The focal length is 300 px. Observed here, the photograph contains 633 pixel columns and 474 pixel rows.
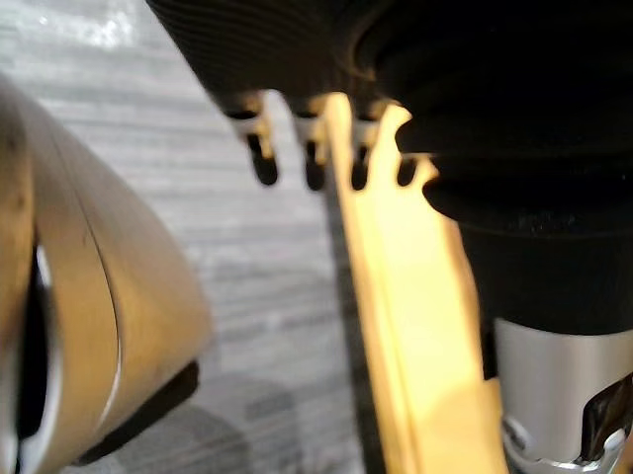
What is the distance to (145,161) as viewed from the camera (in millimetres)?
494

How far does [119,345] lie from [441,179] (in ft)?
0.360

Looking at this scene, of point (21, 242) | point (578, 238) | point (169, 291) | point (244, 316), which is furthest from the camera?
point (244, 316)

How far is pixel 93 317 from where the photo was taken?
8.7cm

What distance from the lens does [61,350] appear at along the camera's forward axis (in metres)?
0.076

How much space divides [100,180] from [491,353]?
137mm

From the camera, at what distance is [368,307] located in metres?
0.407

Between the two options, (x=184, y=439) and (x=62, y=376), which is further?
(x=184, y=439)

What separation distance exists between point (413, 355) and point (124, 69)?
0.652 meters

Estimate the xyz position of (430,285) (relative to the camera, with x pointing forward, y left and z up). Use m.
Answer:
(0.422, -0.149, -0.056)

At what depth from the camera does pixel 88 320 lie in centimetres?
8.5

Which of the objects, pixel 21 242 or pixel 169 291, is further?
pixel 169 291

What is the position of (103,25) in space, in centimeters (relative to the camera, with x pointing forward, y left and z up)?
(52.1, 38.8, 38.7)

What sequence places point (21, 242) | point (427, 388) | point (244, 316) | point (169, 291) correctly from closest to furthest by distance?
point (21, 242) → point (169, 291) → point (427, 388) → point (244, 316)

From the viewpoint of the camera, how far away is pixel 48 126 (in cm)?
9.0

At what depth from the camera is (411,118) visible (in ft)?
0.217

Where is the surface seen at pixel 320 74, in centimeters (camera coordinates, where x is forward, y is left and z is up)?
(8.0, 0.1, 4.6)

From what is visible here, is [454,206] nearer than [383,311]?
Yes

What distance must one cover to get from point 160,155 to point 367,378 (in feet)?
1.776

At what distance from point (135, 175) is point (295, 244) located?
0.285 metres

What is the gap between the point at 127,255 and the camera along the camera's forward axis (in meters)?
0.107

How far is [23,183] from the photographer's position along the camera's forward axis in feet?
0.230
